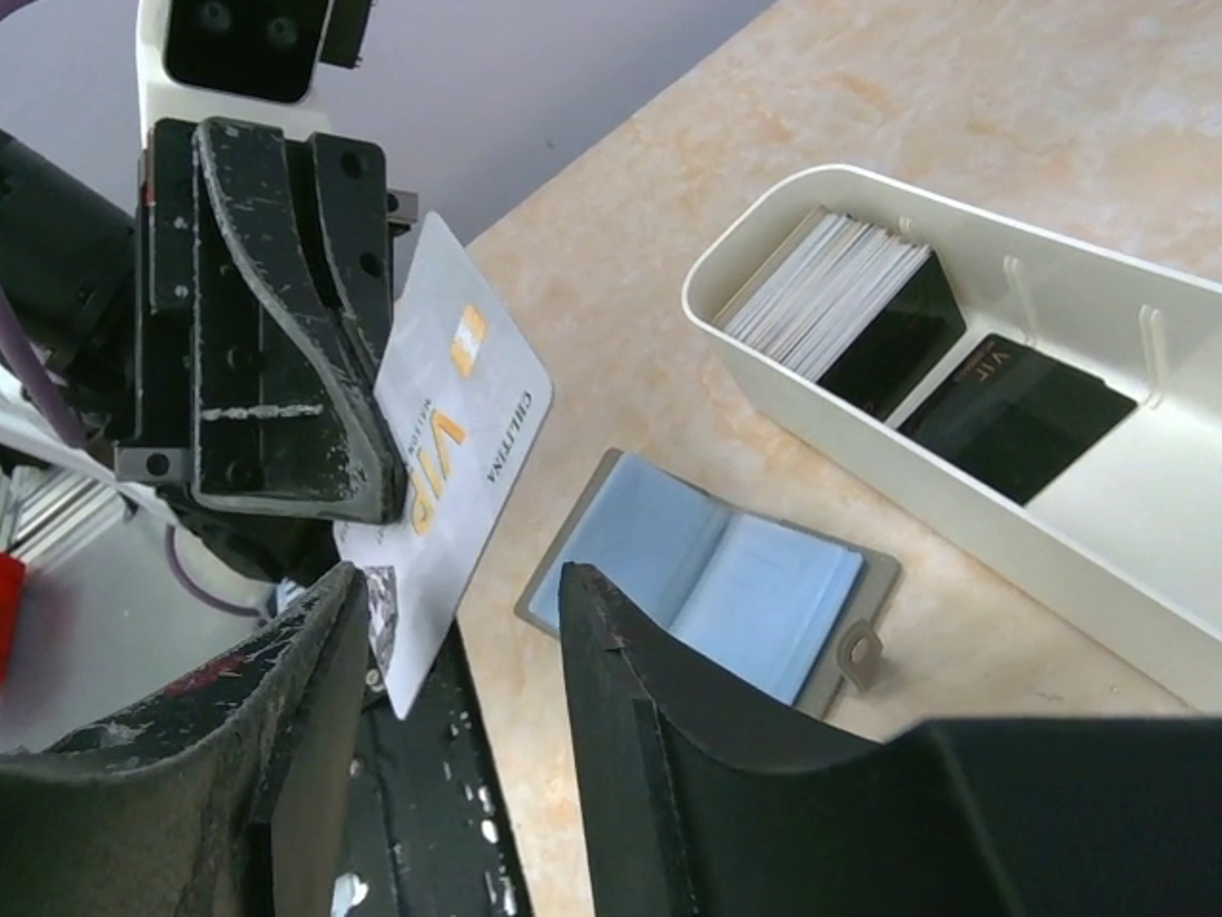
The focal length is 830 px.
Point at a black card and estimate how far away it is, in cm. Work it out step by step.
Location: (1020, 409)
Endpoints: (951, 376), (1080, 454)
Span in the image = sqrt((1080 - 951)^2 + (454 - 376)^2) = 151 px
Physical span ≈ 6.3 cm
Distance = focal length * physical span / span in the image = 830 * 6.3 / 151 = 34.6 cm
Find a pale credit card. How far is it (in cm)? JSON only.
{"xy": [463, 381], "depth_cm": 13.9}
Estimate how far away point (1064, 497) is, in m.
0.33
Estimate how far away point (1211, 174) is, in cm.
36.3
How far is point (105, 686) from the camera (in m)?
0.66
